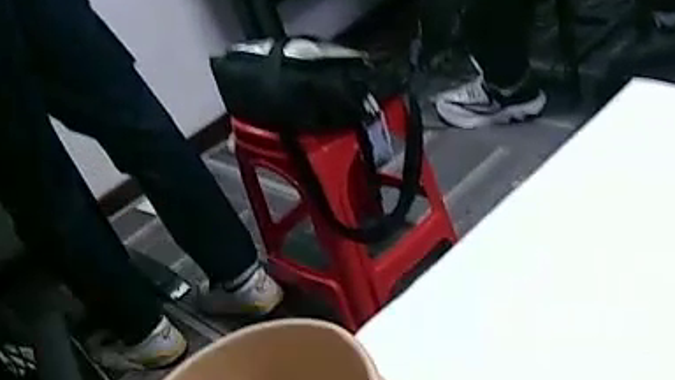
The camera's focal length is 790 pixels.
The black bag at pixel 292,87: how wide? roughly 0.8 feet
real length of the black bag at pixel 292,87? roughly 1.3 feet
